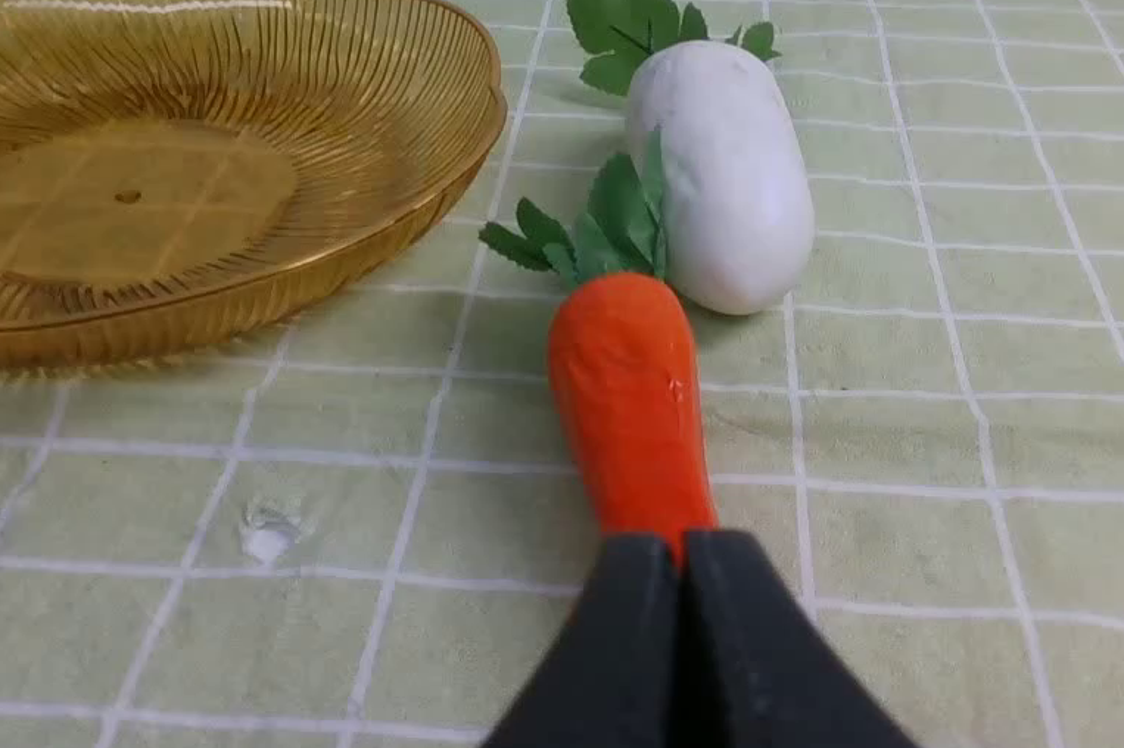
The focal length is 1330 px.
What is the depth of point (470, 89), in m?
0.458
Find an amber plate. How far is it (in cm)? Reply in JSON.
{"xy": [67, 167], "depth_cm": 45.7}
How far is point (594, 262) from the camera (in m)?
0.361
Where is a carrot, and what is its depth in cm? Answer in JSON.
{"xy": [623, 358], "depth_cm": 31.7}
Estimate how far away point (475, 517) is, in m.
0.326
